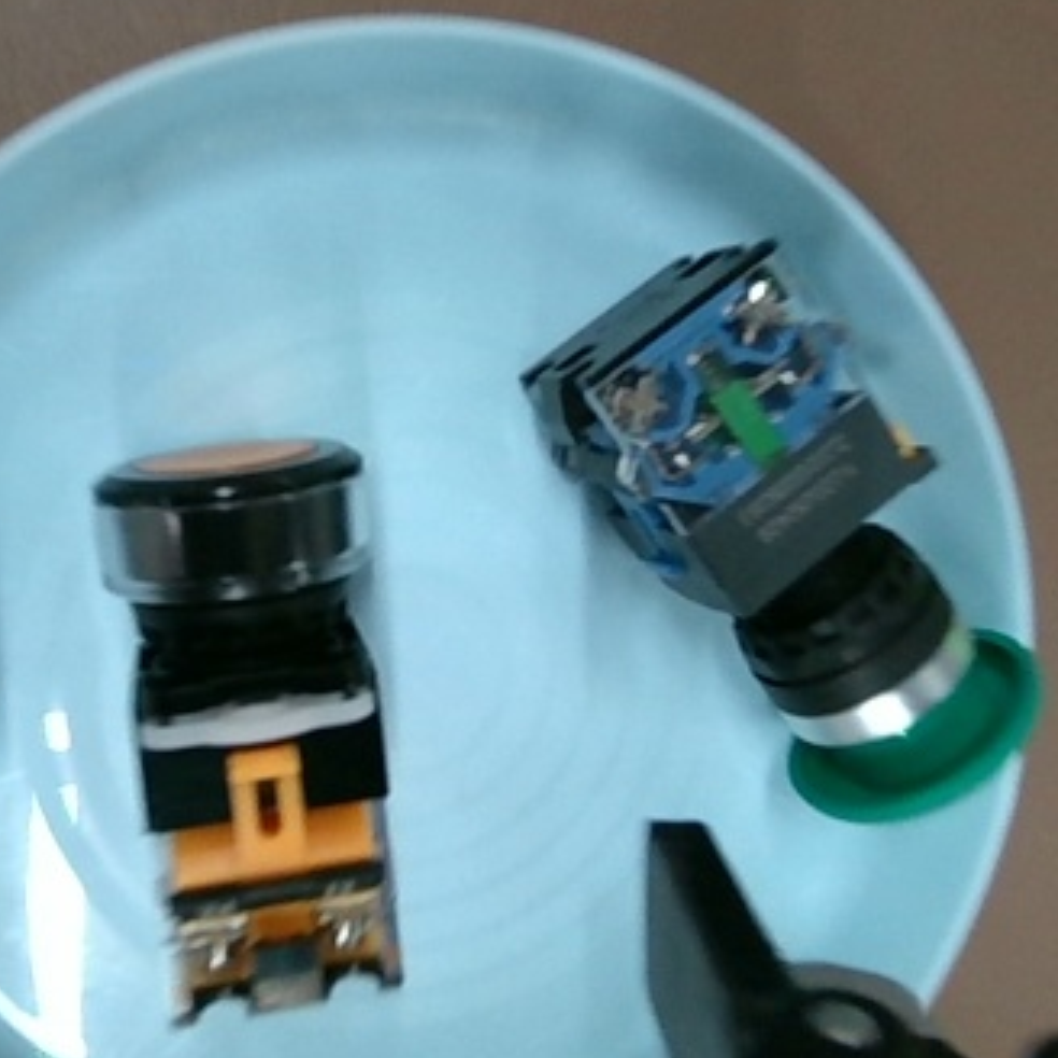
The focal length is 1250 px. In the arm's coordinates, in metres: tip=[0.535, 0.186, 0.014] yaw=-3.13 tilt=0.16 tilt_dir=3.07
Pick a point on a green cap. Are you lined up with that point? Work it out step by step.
Green cap: at (940, 749)
Going straight down, the gripper lands at: (293, 853)
Offset right in the picture ≈ 0.091 m
Offset up in the picture ≈ 0.008 m
Picture right, in the arm's axes = (cos(yaw), sin(yaw)) = (cos(-3.13), sin(-3.13)) = (-1.000, -0.012)
Picture up, in the arm's axes = (-sin(yaw), cos(yaw)) = (0.012, -1.000)
Move = offset right × picture right + offset up × picture up = 0.091 × (-1.000, -0.012) + 0.008 × (0.012, -1.000) = (-0.091, -0.009) m
Target = tip + move = (0.535, 0.186) + (-0.091, -0.009) = (0.444, 0.177) m
Distance to move = √((-0.091)² + (-0.009)²) = 0.091 m
Lined up (within 0.02 m)? 0.091 ≥ 0.02, so no
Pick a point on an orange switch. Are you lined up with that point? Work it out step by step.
Orange switch: at (249, 708)
Going straight down, the gripper lands at: (293, 853)
Offset right in the picture ≈ -0.006 m
Offset up in the picture ≈ 0.024 m
Picture right, in the arm's axes = (cos(yaw), sin(yaw)) = (cos(-3.13), sin(-3.13)) = (-1.000, -0.012)
Picture up, in the arm's axes = (-sin(yaw), cos(yaw)) = (0.012, -1.000)
Move = offset right × picture right + offset up × picture up = -0.006 × (-1.000, -0.012) + 0.024 × (0.012, -1.000) = (0.006, -0.024) m
Target = tip + move = (0.535, 0.186) + (0.006, -0.024) = (0.541, 0.162) m
Distance to move = √(0.006² + (-0.024)²) = 0.025 m
Lined up (within 0.02 m)? 0.025 ≥ 0.02, so no
